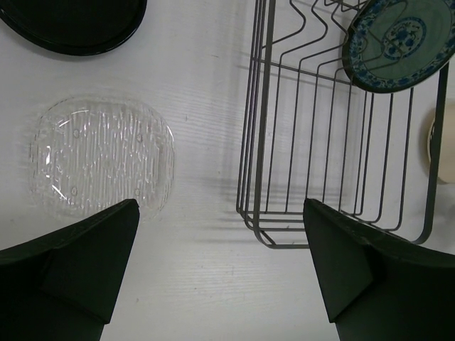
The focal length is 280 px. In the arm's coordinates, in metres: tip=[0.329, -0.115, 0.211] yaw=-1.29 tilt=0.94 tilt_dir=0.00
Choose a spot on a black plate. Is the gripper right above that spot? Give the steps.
Black plate: pixel (71, 22)
Spot straight below the gripper: (164, 187)
Error right in the picture ~ -0.096 m
Error up in the picture ~ 0.171 m
Picture right, in the arm's axes = (cos(yaw), sin(yaw)) = (cos(-1.29), sin(-1.29)) = (0.277, -0.961)
Picture up, in the arm's axes = (-sin(yaw), cos(yaw)) = (0.961, 0.277)
Move = error right * picture right + error up * picture up = -0.096 * (0.277, -0.961) + 0.171 * (0.961, 0.277) = (0.138, 0.140) m
Target = tip + move = (0.329, -0.115) + (0.138, 0.140) = (0.467, 0.025) m
Distance to move = sqrt(0.138**2 + 0.140**2) = 0.197 m
Lined up (within 0.02 m)? 0.197 >= 0.02, so no
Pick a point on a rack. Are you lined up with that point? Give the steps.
Rack: pixel (250, 142)
Spot straight below the gripper: (164, 187)
Error right in the picture ~ 0.112 m
Error up in the picture ~ 0.058 m
Picture right, in the arm's axes = (cos(yaw), sin(yaw)) = (cos(-1.29), sin(-1.29)) = (0.277, -0.961)
Picture up, in the arm's axes = (-sin(yaw), cos(yaw)) = (0.961, 0.277)
Move = error right * picture right + error up * picture up = 0.112 * (0.277, -0.961) + 0.058 * (0.961, 0.277) = (0.087, -0.092) m
Target = tip + move = (0.329, -0.115) + (0.087, -0.092) = (0.416, -0.207) m
Distance to move = sqrt(0.087**2 + (-0.092)**2) = 0.127 m
Lined up (within 0.02 m)? 0.127 >= 0.02, so no
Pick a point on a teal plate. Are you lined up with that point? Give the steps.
Teal plate: pixel (398, 42)
Spot straight below the gripper: (164, 187)
Error right in the picture ~ 0.282 m
Error up in the picture ~ 0.184 m
Picture right, in the arm's axes = (cos(yaw), sin(yaw)) = (cos(-1.29), sin(-1.29)) = (0.277, -0.961)
Picture up, in the arm's axes = (-sin(yaw), cos(yaw)) = (0.961, 0.277)
Move = error right * picture right + error up * picture up = 0.282 * (0.277, -0.961) + 0.184 * (0.961, 0.277) = (0.255, -0.220) m
Target = tip + move = (0.329, -0.115) + (0.255, -0.220) = (0.584, -0.335) m
Distance to move = sqrt(0.255**2 + (-0.220)**2) = 0.337 m
Lined up (within 0.02 m)? 0.337 >= 0.02, so no
